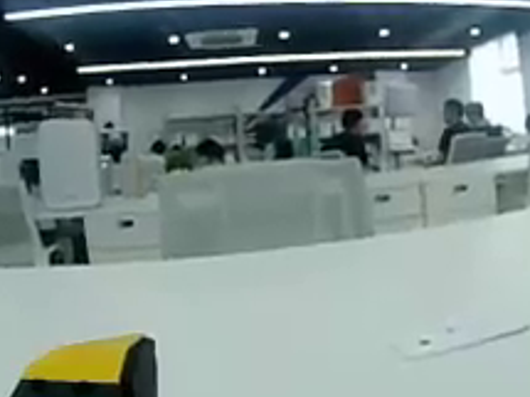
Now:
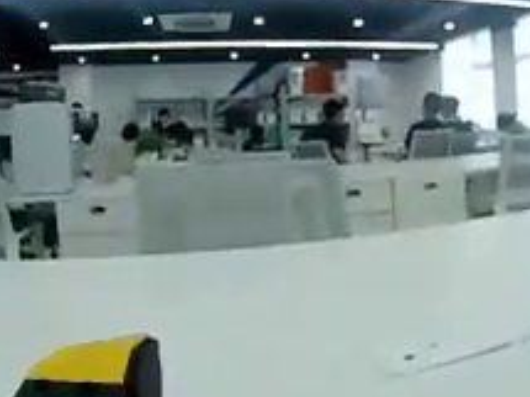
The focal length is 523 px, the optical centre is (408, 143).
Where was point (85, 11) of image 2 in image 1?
[110, 31]
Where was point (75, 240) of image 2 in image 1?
[103, 254]
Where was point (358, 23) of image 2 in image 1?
[384, 33]
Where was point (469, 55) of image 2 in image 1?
[497, 60]
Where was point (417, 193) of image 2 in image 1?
[447, 196]
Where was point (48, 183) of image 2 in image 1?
[75, 198]
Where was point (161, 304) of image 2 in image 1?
[178, 305]
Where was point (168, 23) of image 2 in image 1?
[195, 41]
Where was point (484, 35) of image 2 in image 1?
[510, 39]
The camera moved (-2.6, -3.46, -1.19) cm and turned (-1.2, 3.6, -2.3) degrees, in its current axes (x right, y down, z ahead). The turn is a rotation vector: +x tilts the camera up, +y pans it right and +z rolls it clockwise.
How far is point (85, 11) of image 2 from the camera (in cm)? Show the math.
In image 1: (110, 31)
Lens distortion: too large to triangulate
Depth by eye ≈ 530.9 cm
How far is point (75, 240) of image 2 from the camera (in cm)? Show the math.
In image 1: (103, 254)
Lens distortion: too large to triangulate
Depth by eye ≈ 205.0 cm
